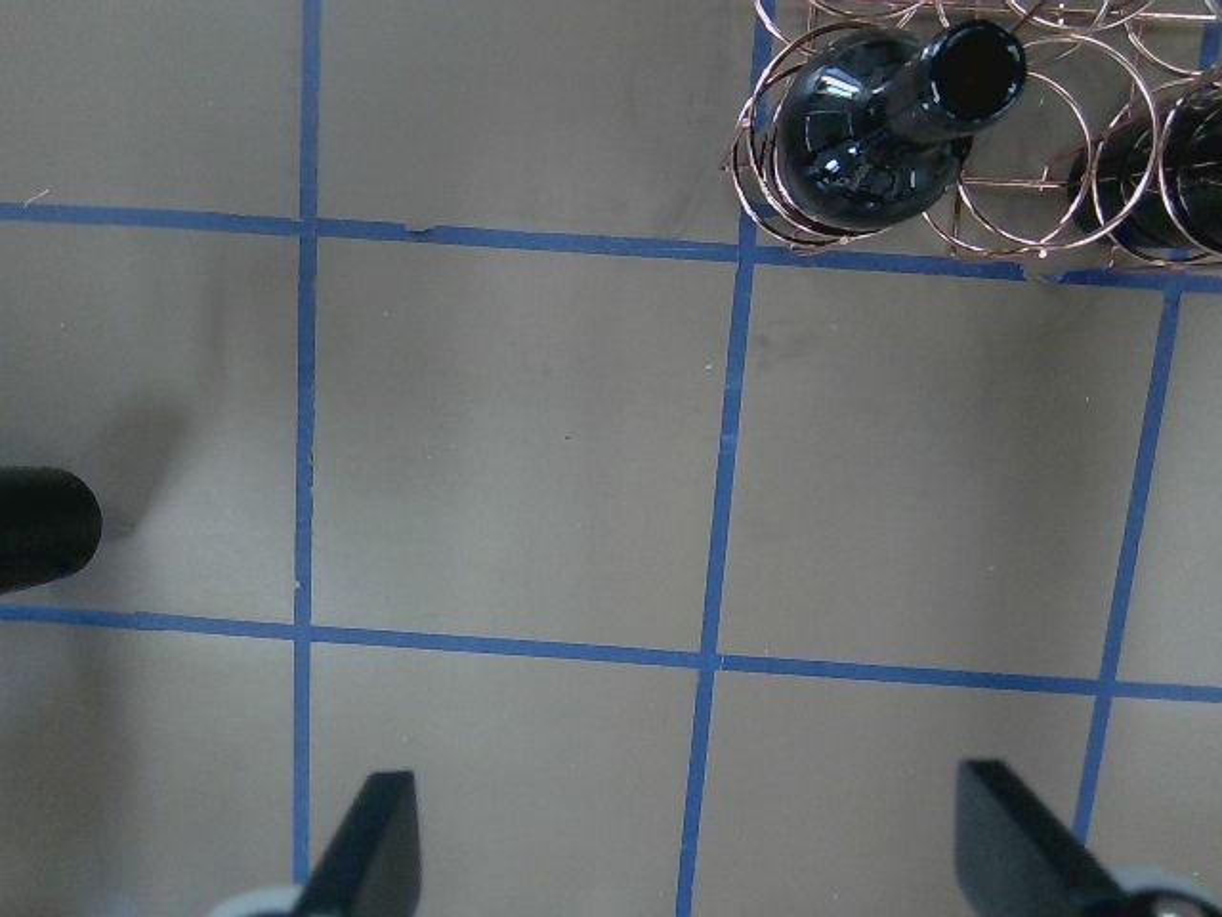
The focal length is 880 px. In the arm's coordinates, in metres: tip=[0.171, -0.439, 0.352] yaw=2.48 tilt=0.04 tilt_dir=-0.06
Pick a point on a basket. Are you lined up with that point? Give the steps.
Basket: pixel (1041, 182)
Going straight down, the gripper lands at: (658, 487)
Error right in the image: about 0.208 m
Error up in the image: about 0.167 m
Image right, in the arm's axes = (cos(yaw), sin(yaw)) = (cos(2.48), sin(2.48)) = (-0.789, 0.614)
Image up, in the arm's axes = (-sin(yaw), cos(yaw)) = (-0.614, -0.789)
Move = error right * image right + error up * image up = 0.208 * (-0.789, 0.614) + 0.167 * (-0.614, -0.789) = (-0.267, -0.004) m
Goal = tip + move = (0.171, -0.439) + (-0.267, -0.004) = (-0.096, -0.443) m
Distance to move = sqrt((-0.267)^2 + (-0.004)^2) = 0.267 m
Lined up (within 0.02 m)? 0.267 >= 0.02, so no
